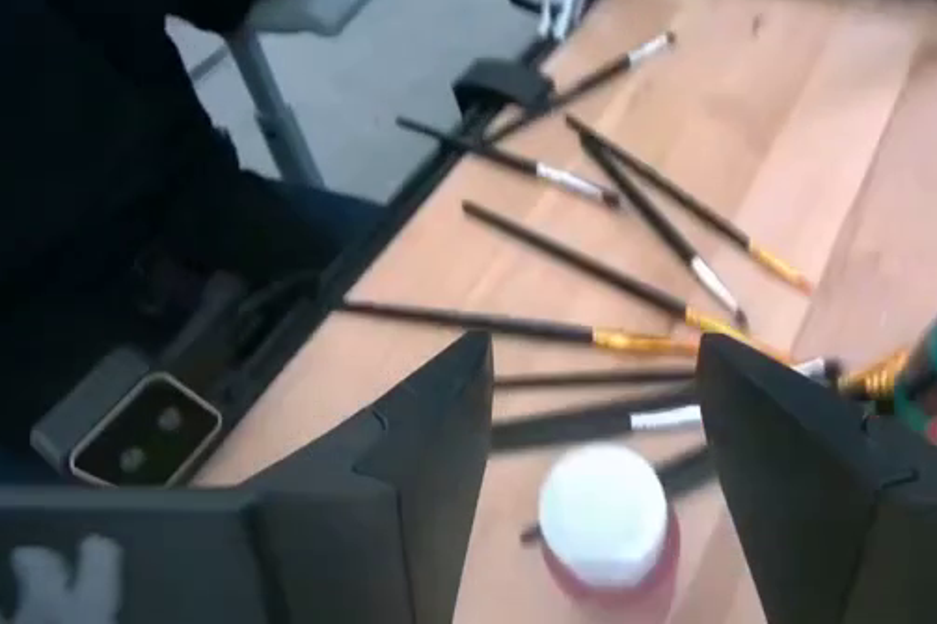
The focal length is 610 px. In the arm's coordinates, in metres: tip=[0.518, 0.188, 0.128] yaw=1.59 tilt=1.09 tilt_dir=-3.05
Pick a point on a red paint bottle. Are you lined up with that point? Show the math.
Red paint bottle: pixel (604, 511)
Where the gripper would land if lowered vertically: (613, 463)
Error right in the picture ≈ -0.003 m
Error up in the picture ≈ -0.010 m
Picture right, in the arm's axes = (cos(yaw), sin(yaw)) = (cos(1.59), sin(1.59)) = (-0.019, 1.000)
Picture up, in the arm's axes = (-sin(yaw), cos(yaw)) = (-1.000, -0.019)
Move = error right × picture right + error up × picture up = -0.003 × (-0.019, 1.000) + (-0.010) × (-1.000, -0.019) = (0.010, -0.003) m
New position = tip + move = (0.518, 0.188) + (0.010, -0.003) = (0.528, 0.185) m
Length of the move = √(0.010² + (-0.003)²) = 0.010 m
Lined up (within 0.02 m)? 0.010 < 0.02, so yes
